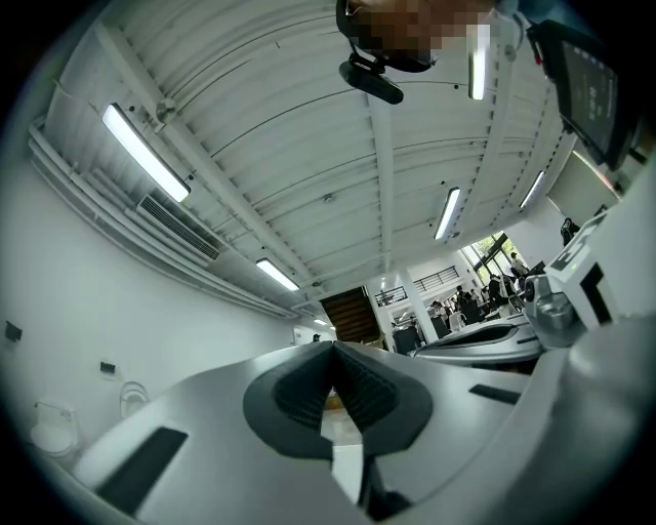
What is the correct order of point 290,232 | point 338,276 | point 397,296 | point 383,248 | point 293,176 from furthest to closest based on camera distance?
point 397,296 → point 338,276 → point 383,248 → point 290,232 → point 293,176

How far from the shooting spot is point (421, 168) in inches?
69.02

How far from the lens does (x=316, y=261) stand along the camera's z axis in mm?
3103

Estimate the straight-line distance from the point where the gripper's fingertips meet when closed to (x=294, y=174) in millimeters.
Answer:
1856

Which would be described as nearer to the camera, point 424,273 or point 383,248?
point 383,248

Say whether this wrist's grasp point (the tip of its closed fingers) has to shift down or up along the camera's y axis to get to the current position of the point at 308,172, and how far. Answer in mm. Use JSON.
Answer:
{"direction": "up", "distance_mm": 1089}

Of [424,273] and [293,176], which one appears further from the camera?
[424,273]

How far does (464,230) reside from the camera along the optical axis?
10.844 feet

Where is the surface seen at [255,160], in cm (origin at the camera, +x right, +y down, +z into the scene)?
(-77.0, -107.5, 133.1)

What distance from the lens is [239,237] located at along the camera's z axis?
2.111 meters

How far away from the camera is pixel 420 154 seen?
1572 mm

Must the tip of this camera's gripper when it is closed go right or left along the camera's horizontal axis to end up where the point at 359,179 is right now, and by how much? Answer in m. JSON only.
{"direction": "right", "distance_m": 0.358}

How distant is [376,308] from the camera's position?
426.9cm

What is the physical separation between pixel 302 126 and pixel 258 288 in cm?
331.1

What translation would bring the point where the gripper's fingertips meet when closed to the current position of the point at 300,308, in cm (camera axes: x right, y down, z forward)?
(-89.8, 127.9, 441.9)

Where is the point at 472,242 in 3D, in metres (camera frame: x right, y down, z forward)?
(3.976, -0.610, 3.421)

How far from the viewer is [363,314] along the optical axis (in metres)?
4.777

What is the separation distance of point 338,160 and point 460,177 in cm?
214.3

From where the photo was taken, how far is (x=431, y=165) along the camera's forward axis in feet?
5.651

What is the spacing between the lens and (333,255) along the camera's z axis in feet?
10.053

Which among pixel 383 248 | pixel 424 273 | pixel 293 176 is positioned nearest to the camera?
pixel 293 176

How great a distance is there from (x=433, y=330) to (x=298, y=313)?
372.8 centimetres

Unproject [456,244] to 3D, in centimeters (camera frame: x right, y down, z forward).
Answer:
(351.3, -54.7, 358.5)

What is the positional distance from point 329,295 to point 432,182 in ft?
11.270

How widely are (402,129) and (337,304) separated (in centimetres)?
434.8

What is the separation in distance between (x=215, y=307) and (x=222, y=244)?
1285 mm

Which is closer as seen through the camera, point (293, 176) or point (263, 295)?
point (293, 176)
